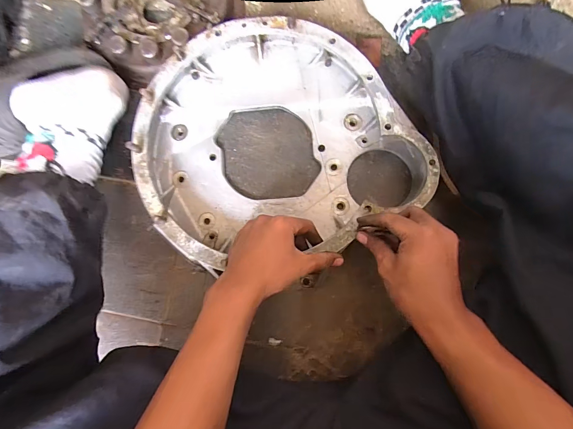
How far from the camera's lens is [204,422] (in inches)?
10.93

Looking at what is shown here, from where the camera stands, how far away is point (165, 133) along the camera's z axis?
0.499 m

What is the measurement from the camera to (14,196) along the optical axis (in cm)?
33.7

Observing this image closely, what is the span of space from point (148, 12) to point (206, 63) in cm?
14.8

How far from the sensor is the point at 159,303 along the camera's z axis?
50.1 centimetres

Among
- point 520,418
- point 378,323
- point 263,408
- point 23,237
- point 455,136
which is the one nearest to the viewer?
point 520,418

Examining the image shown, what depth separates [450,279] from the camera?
1.053 feet

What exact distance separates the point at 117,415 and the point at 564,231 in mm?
475

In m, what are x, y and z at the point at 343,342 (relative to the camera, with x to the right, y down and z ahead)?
(0.085, 0.192, 0.487)

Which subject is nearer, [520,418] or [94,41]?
[520,418]

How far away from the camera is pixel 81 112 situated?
408 millimetres

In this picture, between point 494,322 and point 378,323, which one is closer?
point 494,322

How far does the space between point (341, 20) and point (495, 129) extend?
0.965 feet

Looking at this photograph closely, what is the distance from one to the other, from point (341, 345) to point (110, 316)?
35.3 cm

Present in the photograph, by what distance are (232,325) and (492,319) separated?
0.865 ft

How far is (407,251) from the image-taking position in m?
0.331

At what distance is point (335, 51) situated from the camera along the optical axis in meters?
0.442

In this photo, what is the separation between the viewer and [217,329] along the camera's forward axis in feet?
1.026

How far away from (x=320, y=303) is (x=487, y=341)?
232 millimetres

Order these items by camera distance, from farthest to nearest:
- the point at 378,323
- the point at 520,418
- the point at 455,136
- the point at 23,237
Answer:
the point at 378,323 > the point at 455,136 > the point at 23,237 > the point at 520,418

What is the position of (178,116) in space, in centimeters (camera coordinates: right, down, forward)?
(-16.5, -15.1, 50.1)

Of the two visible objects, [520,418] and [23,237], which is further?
[23,237]

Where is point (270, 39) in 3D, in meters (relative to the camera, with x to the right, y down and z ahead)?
(-0.025, -0.265, 0.494)
